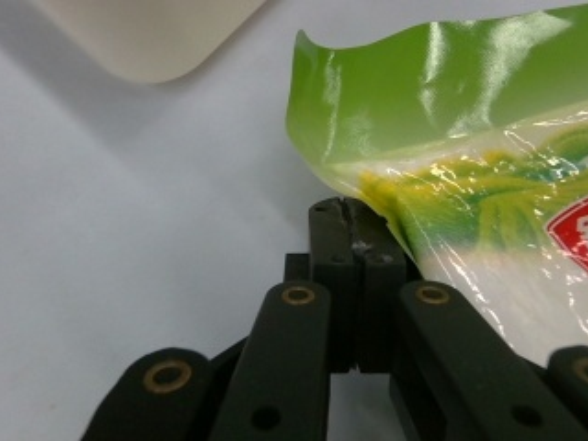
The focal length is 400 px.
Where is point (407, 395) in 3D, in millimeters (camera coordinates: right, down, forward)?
(21, 32, 72)

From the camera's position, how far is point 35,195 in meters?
0.14

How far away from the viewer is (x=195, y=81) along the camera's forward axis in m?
0.14

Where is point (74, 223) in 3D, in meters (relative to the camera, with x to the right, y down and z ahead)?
(-0.068, 0.001, 0.128)

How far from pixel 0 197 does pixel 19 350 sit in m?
0.05

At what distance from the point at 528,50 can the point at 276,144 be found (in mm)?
74

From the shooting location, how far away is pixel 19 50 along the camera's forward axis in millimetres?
157

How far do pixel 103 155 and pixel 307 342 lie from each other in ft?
0.34

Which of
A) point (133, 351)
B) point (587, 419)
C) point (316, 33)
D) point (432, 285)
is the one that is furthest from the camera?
point (316, 33)

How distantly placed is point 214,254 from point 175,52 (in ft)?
0.24

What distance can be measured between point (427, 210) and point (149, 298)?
0.08 metres

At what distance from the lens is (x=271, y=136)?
4.91 inches

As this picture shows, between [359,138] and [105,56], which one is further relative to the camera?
[105,56]

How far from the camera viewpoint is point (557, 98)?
0.342ft

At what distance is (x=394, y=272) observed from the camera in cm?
7.8

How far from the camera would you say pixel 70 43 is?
6.05 inches

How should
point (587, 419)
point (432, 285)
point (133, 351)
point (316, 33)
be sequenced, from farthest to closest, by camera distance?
point (316, 33)
point (133, 351)
point (432, 285)
point (587, 419)

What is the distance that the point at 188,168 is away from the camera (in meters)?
0.13

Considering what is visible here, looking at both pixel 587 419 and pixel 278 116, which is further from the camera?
pixel 278 116

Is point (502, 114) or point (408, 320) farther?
point (502, 114)

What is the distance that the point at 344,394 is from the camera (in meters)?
0.09

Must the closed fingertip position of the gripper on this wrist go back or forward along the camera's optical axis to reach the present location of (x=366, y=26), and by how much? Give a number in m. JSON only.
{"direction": "forward", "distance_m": 0.020}

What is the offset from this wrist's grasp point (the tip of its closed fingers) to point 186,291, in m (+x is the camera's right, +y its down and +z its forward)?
(-0.046, 0.013, 0.002)

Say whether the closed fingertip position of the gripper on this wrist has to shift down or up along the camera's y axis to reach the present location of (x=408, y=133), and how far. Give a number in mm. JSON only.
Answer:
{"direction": "up", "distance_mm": 27}

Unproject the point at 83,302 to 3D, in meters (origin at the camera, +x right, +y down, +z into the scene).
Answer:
(-0.061, 0.024, 0.119)

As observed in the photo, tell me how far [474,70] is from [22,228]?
5.51 inches

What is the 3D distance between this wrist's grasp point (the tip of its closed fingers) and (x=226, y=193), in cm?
4.0
